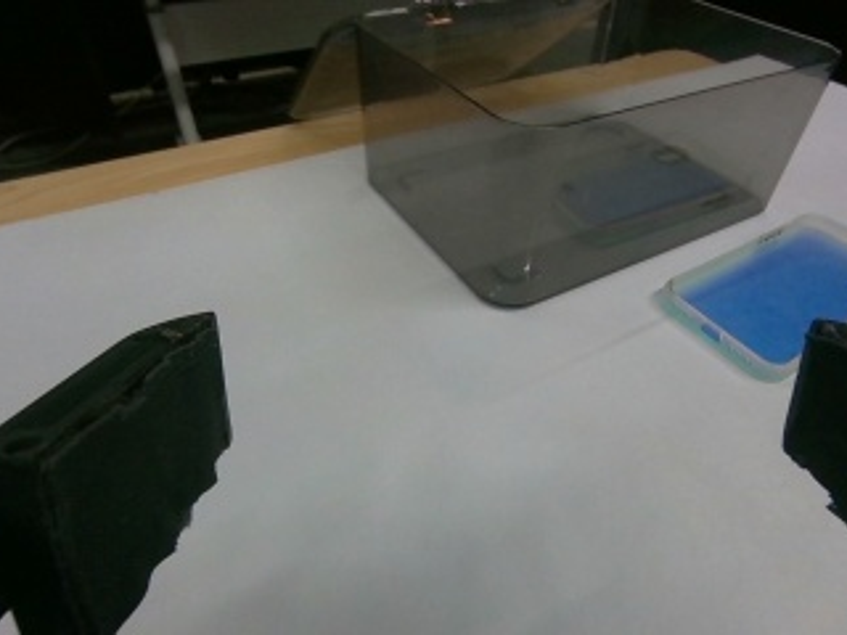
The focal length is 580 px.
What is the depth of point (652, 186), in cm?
28.8
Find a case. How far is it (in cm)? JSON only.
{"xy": [813, 271], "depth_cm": 33.0}
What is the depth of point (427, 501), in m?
0.21
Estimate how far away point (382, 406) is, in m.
0.25
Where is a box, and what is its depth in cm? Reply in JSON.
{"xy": [583, 125], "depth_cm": 23.4}
